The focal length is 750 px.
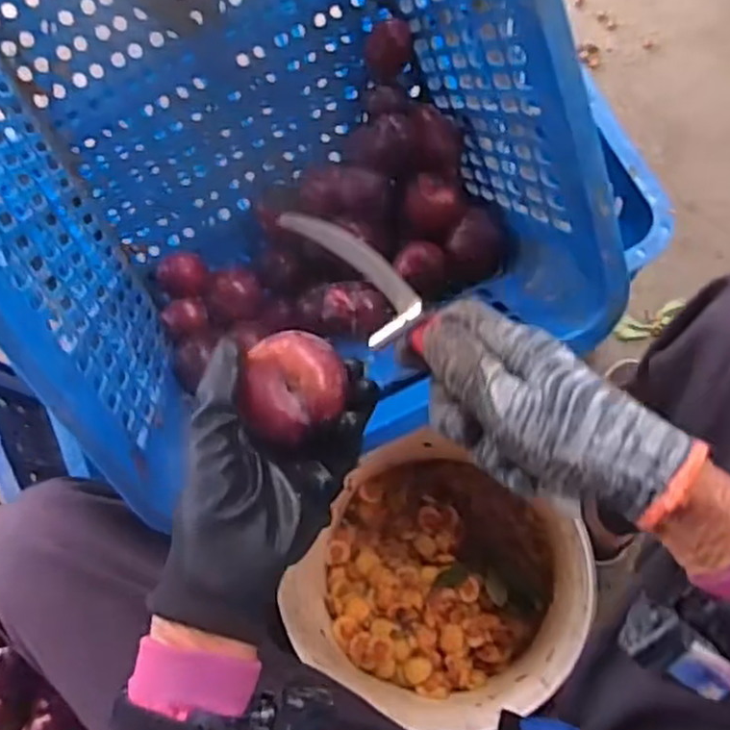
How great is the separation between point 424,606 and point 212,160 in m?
0.47

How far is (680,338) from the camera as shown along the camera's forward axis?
0.48 m

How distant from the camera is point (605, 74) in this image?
40.05 inches

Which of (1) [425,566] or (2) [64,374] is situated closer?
(2) [64,374]

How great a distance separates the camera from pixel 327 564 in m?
0.76

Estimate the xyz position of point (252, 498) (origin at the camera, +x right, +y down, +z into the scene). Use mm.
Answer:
(-57, 69, 376)

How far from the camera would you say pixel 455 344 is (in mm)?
338

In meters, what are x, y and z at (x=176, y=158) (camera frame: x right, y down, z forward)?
(-0.176, -0.191, 0.729)

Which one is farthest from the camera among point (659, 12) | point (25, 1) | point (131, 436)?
point (659, 12)

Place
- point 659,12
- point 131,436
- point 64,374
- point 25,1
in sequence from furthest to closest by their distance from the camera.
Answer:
point 659,12 > point 25,1 > point 131,436 > point 64,374

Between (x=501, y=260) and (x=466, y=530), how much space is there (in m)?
0.27

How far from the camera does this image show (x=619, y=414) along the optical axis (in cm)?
31.8

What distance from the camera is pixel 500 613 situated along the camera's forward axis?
73.5 cm

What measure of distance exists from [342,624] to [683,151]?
2.358 ft

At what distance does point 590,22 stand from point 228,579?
908 millimetres

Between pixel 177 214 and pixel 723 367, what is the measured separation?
1.680 ft

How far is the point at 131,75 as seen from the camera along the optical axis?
0.70 m

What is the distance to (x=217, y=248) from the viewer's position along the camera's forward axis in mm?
751

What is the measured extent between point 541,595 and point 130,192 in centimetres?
57.4

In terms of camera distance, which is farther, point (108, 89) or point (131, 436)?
point (108, 89)

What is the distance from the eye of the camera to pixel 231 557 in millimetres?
367

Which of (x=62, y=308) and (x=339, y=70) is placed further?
(x=339, y=70)

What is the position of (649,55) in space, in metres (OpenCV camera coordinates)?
(0.358, -0.383, 0.976)
